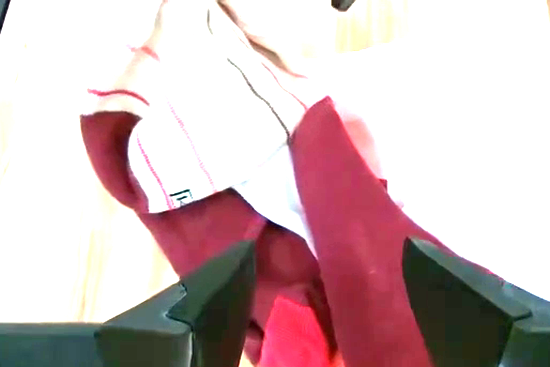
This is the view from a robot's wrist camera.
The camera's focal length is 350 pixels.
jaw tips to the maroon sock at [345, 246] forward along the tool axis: 2.8 cm.
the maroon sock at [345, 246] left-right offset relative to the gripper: Right by 0.9 cm.
